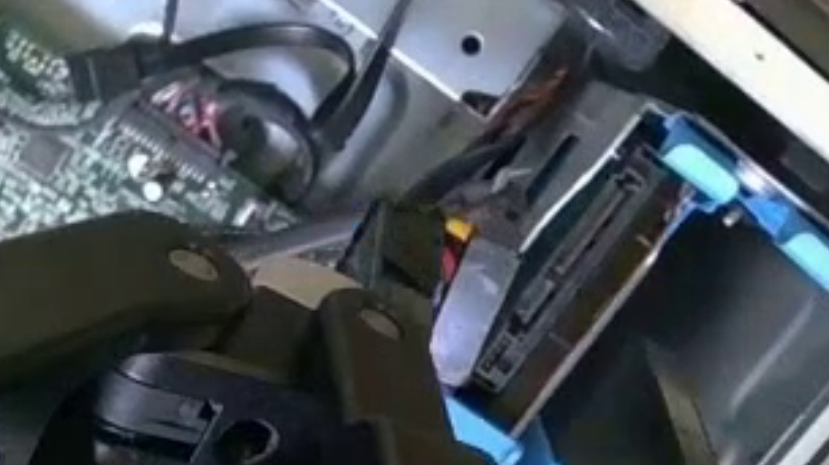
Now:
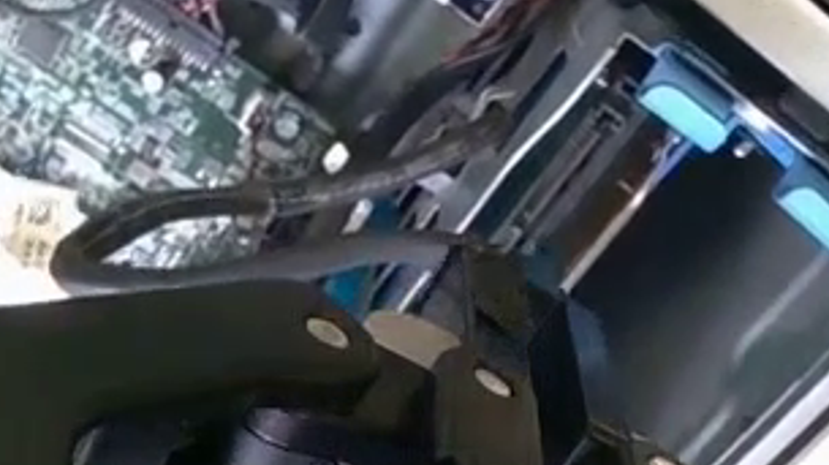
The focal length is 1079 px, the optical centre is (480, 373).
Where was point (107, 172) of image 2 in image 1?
hidden
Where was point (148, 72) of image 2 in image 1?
[146, 183]
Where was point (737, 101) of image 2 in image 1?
[742, 161]
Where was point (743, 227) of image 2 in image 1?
[719, 302]
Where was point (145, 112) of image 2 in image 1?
hidden
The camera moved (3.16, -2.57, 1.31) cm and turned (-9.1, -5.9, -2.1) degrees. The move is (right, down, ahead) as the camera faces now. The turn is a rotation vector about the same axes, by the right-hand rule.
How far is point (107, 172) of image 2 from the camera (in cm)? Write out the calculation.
Same point in image 1: hidden, so can't triangulate
Depth by eye ≈ 33.3 cm
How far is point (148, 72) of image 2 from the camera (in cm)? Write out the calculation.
Same point in image 1: (146, 183)
Lens distortion: small
Corrected for the turn = (146, 183) rotated by (9.1, 5.9, 2.1) degrees = (264, -3)
Shift in x = 264 − 148 = 116 px
Pixels from centre = 264 − 480 = -216 px
Depth = (focal length × move right − pixels from centre × move ahead) ÷ shift = (1079 × 3.16 − (-216) × 1.31) ÷ 116 = (3409.64 − (-282.96)) ÷ 116 = 3692.6 ÷ 116 = 31.8 cm
